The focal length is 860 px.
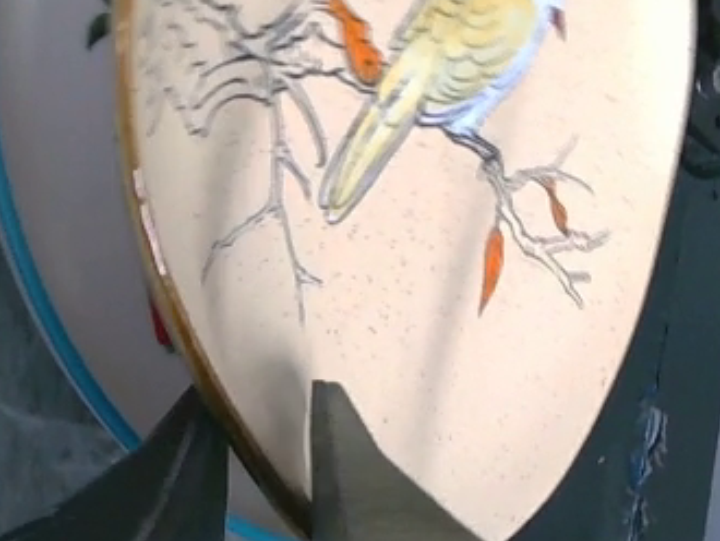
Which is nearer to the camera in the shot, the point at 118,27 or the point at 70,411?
the point at 118,27

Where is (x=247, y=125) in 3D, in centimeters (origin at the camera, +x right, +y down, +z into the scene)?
(-1.8, -2.3, 13.8)

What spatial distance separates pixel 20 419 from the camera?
156mm

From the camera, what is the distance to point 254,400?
14.2 cm

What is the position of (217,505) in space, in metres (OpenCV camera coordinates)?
(-0.019, 0.031, 0.110)

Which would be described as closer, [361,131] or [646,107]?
[361,131]

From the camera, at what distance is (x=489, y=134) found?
202mm

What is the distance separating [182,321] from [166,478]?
1.12 inches

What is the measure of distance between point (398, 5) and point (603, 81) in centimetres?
8.5

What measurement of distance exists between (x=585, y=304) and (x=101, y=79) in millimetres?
153

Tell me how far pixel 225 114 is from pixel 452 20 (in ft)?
0.235

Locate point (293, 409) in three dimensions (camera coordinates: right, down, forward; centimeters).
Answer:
(-1.2, 2.5, 15.1)

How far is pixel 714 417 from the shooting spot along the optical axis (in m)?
0.337

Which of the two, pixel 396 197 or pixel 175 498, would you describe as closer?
pixel 175 498

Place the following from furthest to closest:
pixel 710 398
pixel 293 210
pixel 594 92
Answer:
pixel 710 398, pixel 594 92, pixel 293 210

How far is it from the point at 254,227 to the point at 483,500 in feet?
0.329

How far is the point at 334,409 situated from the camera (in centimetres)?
12.5

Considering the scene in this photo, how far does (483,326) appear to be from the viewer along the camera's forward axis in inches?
8.09

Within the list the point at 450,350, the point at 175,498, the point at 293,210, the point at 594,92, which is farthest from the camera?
the point at 594,92

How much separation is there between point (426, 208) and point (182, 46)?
7.8cm

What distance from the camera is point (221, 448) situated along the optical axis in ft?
0.386

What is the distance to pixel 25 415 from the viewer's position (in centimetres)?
15.7

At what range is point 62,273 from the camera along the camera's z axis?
0.135 m
